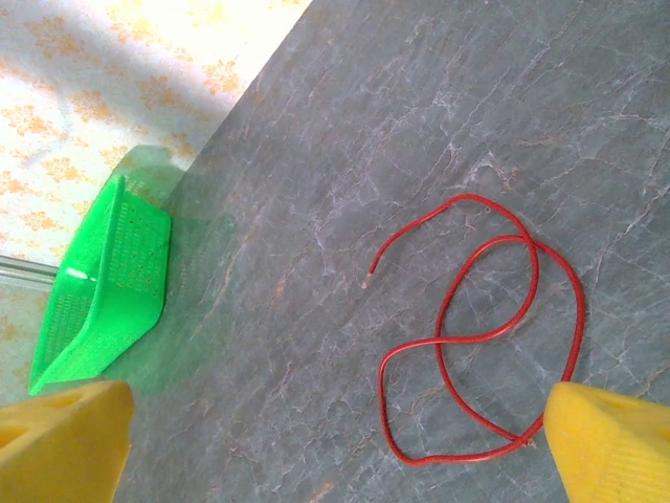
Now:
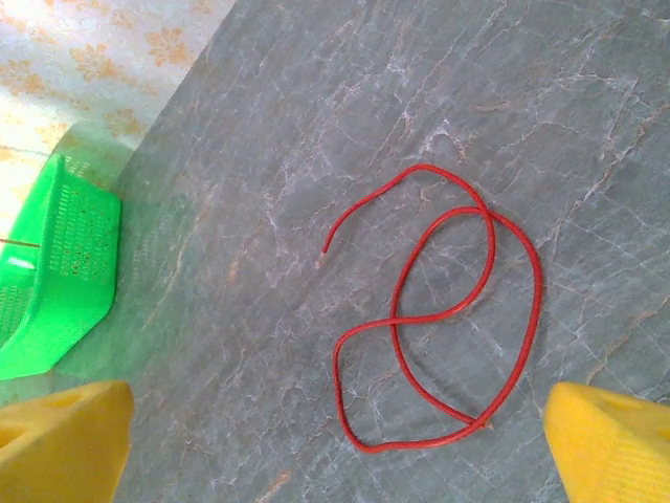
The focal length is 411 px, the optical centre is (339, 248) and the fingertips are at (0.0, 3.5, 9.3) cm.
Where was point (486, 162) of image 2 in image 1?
[529, 193]
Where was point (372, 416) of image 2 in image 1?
[415, 430]
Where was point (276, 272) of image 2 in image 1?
[323, 291]
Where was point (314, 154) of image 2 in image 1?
[361, 180]
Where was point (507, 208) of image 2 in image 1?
[550, 237]
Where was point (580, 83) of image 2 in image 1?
[622, 122]
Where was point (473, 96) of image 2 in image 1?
[517, 132]
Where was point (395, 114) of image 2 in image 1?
[441, 146]
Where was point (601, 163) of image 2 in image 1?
[643, 198]
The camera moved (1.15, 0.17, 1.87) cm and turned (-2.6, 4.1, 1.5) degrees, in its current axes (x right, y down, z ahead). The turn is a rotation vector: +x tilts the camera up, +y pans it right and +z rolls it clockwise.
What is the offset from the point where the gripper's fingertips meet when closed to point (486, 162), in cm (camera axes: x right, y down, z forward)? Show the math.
Same point in image 1: (529, 193)
Lens distortion: small
Corrected for the turn = (529, 193) rotated by (2.6, -4.1, -1.5) degrees = (494, 171)
Disparity in y = 171 - 162 = 9 px, too small to triangulate
Depth ≈ 20.9 cm
Right of the camera = (x - centre x) × depth / focal length = (486 - 339) × 20.9 / 411 = 7.5 cm
Down from the camera = (y - centre y) × depth / focal length = (162 - 248) × 20.9 / 411 = -4.4 cm
From the fingertips = (right, down, depth) - fingertips = (7.5, -4.4, 20.9) - (0.0, 3.5, 9.3) = (7.5, -7.9, 11.6) cm
Between the fingers? no
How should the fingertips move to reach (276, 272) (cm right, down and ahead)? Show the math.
Same point in image 1: (323, 291)
Lens distortion: small
Corrected for the turn = (323, 291) rotated by (2.6, -4.1, -1.5) degrees = (294, 273)
Disparity in x = 294 - 276 = 18 px
Pixels from centre = 294 - 339 = -45 px
Depth = (focal length × move right - pixels from centre × move ahead) / disparity = (411 × 1.15 - (-45) × 1.87) / 18 = (472.65 - (-84.15)) / 18 = 556.8 / 18 = 30.9 cm
Right of the camera = (x - centre x) × depth / focal length = (276 - 339) × 30.9 / 411 = -4.7 cm
Down from the camera = (y - centre y) × depth / focal length = (272 - 248) × 30.9 / 411 = 1.8 cm
From the fingertips = (right, down, depth) - fingertips = (-4.7, 1.8, 30.9) - (0.0, 3.5, 9.3) = (-4.7, -1.7, 21.6) cm
Between the fingers? no
